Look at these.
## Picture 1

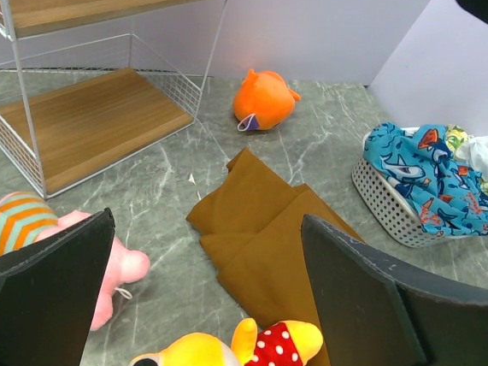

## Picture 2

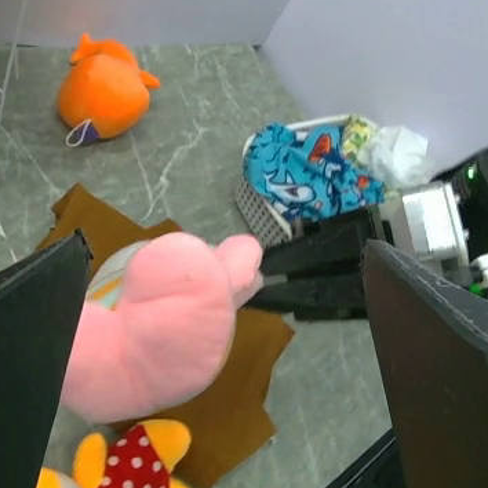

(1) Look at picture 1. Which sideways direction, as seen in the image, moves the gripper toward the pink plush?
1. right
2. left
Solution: 2
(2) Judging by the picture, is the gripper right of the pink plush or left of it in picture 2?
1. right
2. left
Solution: 1
